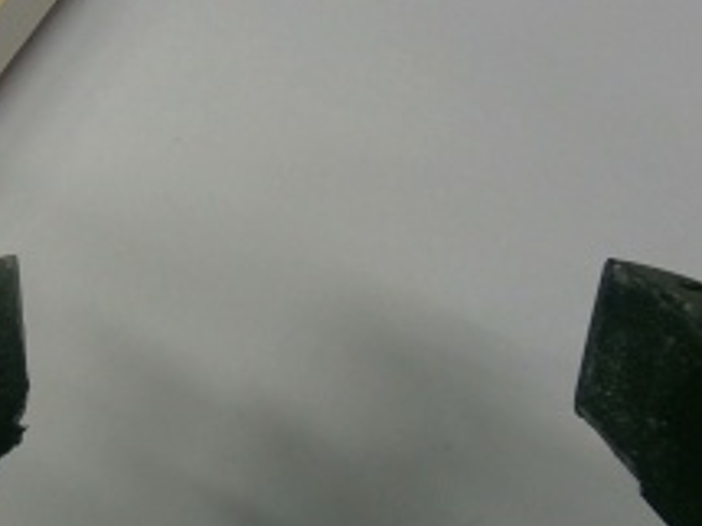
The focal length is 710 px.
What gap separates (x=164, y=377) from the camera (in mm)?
164

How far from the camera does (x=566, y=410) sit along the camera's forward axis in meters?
0.177

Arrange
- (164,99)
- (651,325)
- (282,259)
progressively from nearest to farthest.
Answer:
(651,325), (282,259), (164,99)

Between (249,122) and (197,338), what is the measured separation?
0.227ft

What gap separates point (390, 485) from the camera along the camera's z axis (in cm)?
16.1

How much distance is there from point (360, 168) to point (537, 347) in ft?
0.218

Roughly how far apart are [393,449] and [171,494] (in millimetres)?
51

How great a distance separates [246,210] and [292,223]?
1.3 centimetres

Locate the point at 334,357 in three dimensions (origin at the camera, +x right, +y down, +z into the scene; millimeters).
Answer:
(-5, 23, 173)

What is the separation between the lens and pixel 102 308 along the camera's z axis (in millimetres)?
170

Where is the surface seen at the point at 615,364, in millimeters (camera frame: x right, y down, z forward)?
(32, 13, 96)

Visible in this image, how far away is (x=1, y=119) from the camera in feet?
0.631

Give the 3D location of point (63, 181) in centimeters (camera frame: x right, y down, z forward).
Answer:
(-7.9, -2.3, 18.5)

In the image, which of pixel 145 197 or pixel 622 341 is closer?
pixel 622 341

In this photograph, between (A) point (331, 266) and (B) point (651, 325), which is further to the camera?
(A) point (331, 266)

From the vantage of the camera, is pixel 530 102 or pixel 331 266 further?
pixel 530 102

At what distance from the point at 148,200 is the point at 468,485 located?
0.349ft

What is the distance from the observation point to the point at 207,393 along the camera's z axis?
6.45 inches

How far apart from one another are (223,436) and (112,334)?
0.037 m

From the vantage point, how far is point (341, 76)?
0.718 feet

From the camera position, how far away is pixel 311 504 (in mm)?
156

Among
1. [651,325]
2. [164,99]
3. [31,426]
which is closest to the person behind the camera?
[651,325]

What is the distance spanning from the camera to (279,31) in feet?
0.738
